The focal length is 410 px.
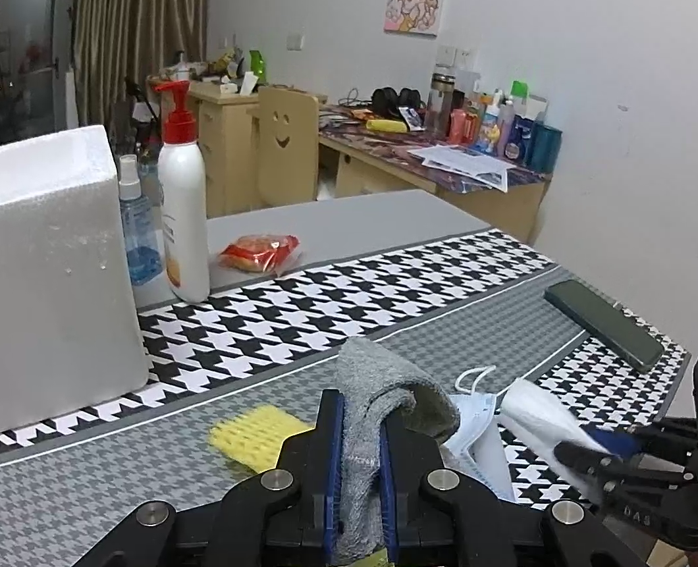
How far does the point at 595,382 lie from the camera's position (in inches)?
13.22

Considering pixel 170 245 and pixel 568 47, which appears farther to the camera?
pixel 568 47

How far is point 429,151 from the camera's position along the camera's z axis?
102.6cm

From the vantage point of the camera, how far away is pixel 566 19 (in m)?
0.922

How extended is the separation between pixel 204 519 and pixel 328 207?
1.828ft

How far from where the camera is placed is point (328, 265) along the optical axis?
457 millimetres

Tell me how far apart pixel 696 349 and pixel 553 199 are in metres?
0.667

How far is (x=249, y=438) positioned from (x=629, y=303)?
4.020ft

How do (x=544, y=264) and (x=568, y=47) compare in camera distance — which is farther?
(x=568, y=47)

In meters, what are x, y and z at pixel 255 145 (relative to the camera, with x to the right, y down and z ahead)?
(-0.351, -0.515, 1.430)

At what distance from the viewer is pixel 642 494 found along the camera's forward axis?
16.4 cm

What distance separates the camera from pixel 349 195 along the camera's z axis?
109.2 centimetres

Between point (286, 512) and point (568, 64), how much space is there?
1346 millimetres

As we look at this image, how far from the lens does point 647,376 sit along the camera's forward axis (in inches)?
13.78

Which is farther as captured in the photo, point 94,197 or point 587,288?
point 587,288

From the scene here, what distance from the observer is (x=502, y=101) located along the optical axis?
114.8 centimetres

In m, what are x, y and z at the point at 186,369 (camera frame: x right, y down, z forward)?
(-0.128, 0.067, 0.295)

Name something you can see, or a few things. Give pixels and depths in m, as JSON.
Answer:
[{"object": "pump bottle", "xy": [184, 218], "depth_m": 0.322}, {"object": "white cloth", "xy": [536, 412], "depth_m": 0.267}, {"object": "red snack packet", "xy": [260, 251], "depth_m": 0.421}, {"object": "blue spray bottle", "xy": [137, 233], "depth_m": 0.359}, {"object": "white foam box", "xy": [10, 277], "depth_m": 0.170}, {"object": "grey sock", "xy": [386, 383], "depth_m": 0.113}]
